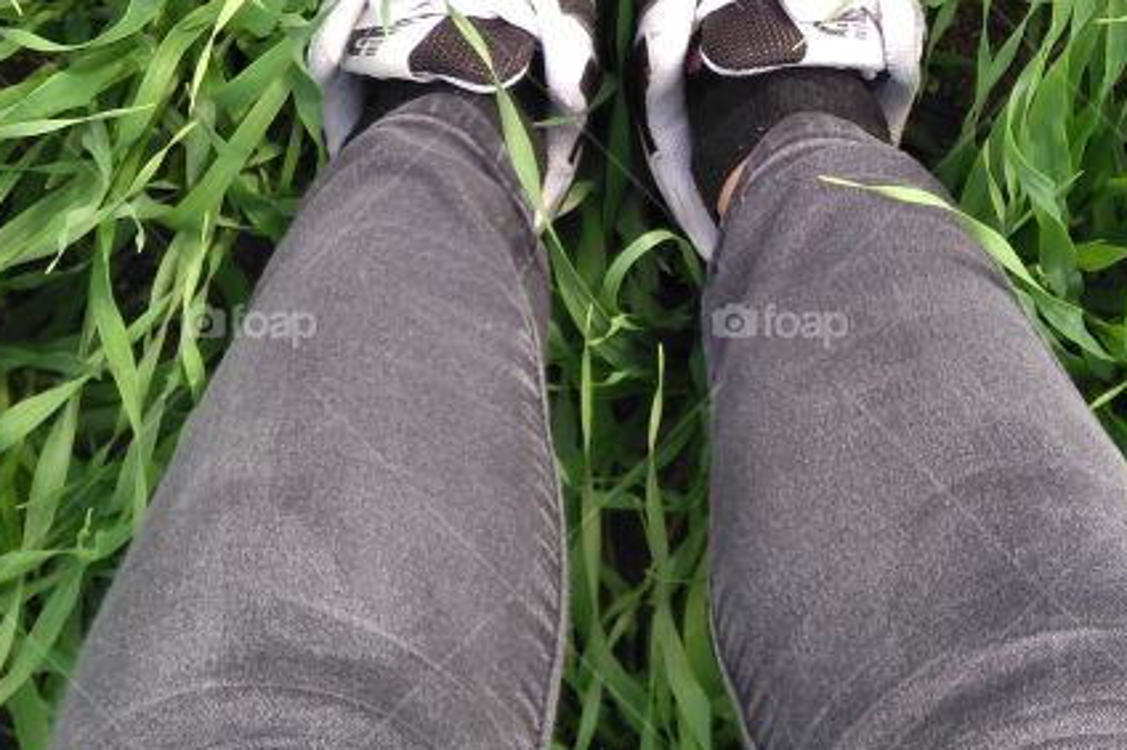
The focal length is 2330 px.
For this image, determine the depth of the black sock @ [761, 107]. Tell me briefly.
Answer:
The black sock @ [761, 107] has a depth from the camera of 69.7 centimetres.
